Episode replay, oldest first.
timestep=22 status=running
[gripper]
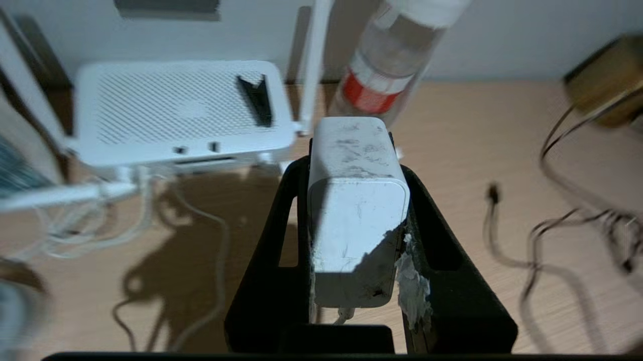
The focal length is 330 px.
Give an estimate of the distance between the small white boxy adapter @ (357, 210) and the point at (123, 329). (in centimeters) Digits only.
25.9
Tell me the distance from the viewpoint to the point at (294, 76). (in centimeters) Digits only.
40.2
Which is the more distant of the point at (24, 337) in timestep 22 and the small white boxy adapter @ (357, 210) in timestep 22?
point at (24, 337) in timestep 22
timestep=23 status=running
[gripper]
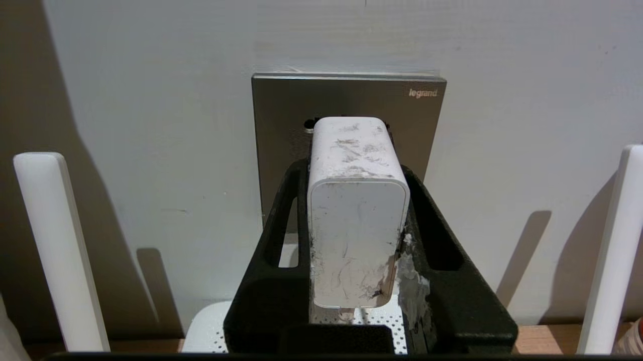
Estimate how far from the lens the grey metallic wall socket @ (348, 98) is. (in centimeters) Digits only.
14.7
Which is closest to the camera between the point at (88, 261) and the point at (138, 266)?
point at (88, 261)
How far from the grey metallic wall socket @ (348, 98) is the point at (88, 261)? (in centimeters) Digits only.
12.5
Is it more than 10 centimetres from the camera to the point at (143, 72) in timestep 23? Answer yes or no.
Yes
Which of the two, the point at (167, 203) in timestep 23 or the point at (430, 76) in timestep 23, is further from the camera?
point at (167, 203) in timestep 23
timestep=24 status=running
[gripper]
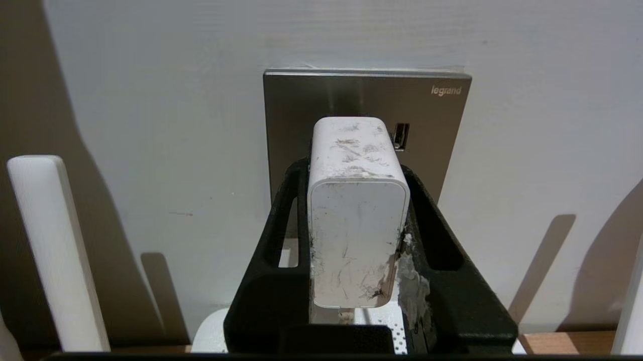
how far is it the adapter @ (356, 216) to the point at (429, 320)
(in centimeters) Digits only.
3.6
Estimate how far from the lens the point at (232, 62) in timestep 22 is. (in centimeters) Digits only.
35.8
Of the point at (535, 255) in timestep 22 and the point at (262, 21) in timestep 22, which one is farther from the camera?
point at (535, 255) in timestep 22
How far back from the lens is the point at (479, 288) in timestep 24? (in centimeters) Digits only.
7.5
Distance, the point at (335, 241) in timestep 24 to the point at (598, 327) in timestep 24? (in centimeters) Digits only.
28.1
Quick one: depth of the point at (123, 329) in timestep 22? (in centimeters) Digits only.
25.8
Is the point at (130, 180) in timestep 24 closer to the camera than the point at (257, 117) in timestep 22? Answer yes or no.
Yes
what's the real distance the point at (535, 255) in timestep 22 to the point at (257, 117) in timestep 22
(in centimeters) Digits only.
35.6
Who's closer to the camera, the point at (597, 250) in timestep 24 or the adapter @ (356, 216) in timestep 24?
adapter @ (356, 216) in timestep 24
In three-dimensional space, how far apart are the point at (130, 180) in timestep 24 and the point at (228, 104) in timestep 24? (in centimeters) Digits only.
6.8
